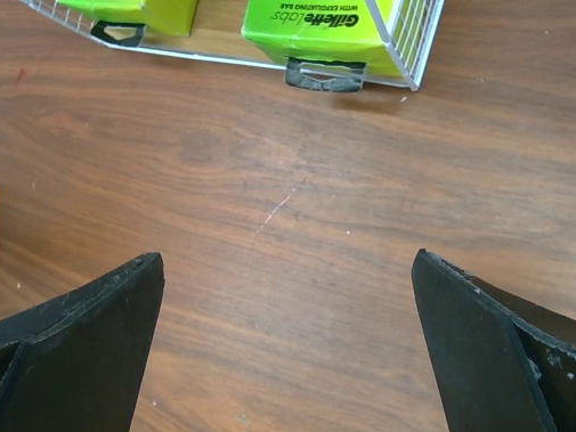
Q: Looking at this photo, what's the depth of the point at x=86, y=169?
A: 16.8 in.
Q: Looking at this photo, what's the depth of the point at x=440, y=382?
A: 4.9 in.
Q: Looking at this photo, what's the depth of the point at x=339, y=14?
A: 10.0 in.
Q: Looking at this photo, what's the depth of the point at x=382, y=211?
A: 11.9 in.
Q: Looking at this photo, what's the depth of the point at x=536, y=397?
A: 3.0 in.
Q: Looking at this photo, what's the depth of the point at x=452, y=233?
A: 11.1 in.
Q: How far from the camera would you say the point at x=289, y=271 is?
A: It's about 13.0 in away.
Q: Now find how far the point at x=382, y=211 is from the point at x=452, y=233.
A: Roughly 1.8 in in a straight line.
